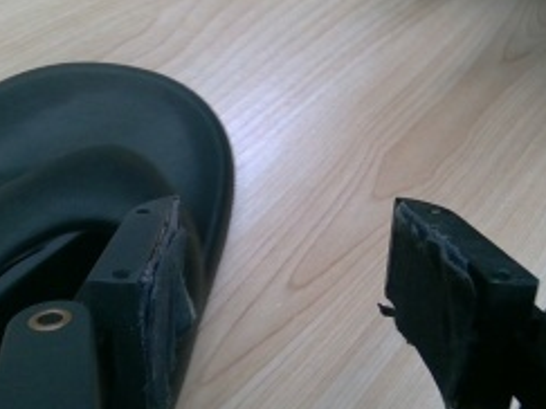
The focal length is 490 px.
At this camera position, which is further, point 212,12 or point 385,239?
point 212,12

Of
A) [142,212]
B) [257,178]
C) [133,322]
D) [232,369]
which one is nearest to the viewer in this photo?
[133,322]

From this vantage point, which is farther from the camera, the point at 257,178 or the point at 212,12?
the point at 212,12

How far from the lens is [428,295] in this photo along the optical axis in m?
0.089

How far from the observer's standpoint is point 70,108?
18.6 cm

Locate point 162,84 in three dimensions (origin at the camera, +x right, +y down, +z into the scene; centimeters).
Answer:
(-4.5, -4.9, 19.9)

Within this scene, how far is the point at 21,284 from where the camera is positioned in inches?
4.73

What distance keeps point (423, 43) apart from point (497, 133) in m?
0.061

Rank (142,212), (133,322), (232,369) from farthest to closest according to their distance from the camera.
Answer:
(232,369), (142,212), (133,322)

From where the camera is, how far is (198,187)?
18.6 centimetres

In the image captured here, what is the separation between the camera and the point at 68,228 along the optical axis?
0.127 metres

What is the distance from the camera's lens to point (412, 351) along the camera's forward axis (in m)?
0.193

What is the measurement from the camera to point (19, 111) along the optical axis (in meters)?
0.180

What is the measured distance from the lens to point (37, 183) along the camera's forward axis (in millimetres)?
128

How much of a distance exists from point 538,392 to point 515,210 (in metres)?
0.187

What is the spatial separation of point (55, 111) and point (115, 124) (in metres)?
0.024

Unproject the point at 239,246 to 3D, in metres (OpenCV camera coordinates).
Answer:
(-0.014, 0.016, 0.191)

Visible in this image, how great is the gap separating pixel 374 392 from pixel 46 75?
17.6cm

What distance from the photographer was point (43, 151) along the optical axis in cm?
17.7

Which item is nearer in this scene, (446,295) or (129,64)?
(446,295)

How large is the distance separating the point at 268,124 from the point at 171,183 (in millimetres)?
58

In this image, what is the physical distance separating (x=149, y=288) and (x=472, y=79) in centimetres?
24.3

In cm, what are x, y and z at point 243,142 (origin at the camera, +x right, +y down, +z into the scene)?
(-1.3, -2.6, 21.2)
